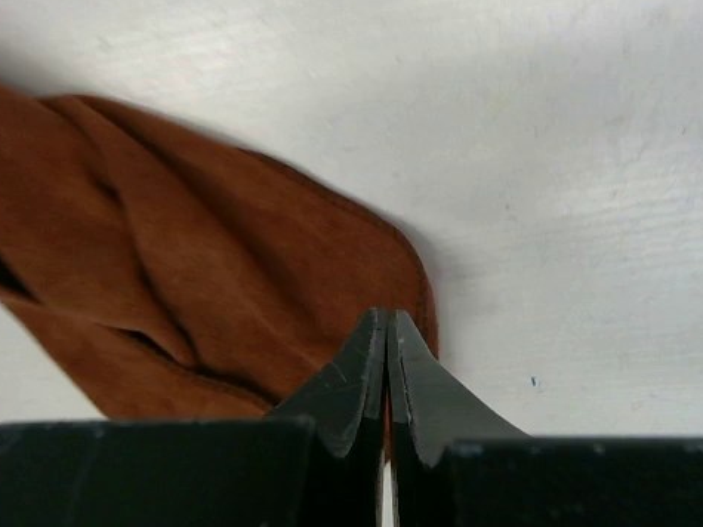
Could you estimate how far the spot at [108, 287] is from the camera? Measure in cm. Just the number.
23.5

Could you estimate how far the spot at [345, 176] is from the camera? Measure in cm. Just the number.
23.1

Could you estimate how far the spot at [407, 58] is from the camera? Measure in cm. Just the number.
20.9

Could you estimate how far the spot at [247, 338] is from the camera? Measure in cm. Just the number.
26.3

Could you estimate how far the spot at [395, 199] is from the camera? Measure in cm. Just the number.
22.9

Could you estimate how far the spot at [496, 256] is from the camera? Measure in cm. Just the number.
22.7

